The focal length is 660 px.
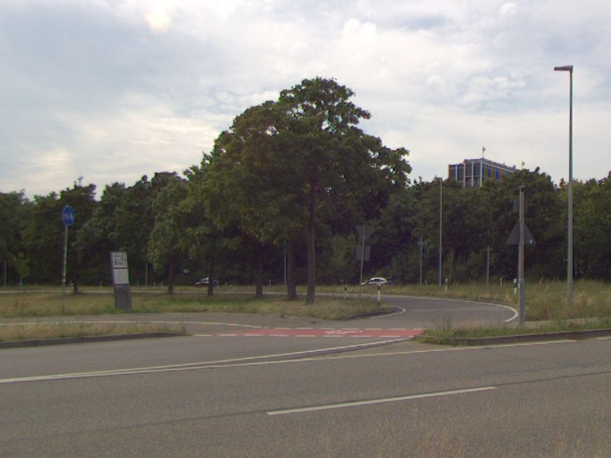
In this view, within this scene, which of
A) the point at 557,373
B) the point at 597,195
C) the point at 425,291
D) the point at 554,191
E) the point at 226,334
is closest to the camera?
the point at 557,373

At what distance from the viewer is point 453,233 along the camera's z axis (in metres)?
53.4

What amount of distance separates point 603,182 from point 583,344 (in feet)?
169

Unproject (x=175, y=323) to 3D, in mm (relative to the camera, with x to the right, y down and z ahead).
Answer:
(-3382, 2400, 17661)

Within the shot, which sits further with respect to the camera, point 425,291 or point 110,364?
point 425,291

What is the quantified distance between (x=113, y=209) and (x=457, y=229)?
3901 cm

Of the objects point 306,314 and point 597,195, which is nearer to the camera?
point 306,314

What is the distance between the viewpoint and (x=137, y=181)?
76821 millimetres

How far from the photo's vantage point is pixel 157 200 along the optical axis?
2474 inches

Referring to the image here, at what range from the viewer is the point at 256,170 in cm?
3112

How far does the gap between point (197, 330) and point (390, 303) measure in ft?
51.1

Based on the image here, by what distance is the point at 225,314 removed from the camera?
70.9ft

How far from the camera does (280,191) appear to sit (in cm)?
3050

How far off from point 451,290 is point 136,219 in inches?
1599

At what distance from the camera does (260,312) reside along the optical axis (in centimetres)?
2257

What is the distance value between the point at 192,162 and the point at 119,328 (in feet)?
129

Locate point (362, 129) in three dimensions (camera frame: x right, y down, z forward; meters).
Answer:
(2.88, -4.81, 32.98)

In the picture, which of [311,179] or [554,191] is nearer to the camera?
[311,179]

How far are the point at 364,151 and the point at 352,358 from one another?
65.1 ft

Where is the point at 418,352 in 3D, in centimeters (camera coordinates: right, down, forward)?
(191, 201, 1094)

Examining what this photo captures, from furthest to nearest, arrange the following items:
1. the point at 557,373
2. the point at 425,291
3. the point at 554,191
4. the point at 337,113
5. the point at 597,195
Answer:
the point at 554,191
the point at 597,195
the point at 425,291
the point at 337,113
the point at 557,373

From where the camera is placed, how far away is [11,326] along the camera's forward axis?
15.3 m

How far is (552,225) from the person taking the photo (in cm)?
6277
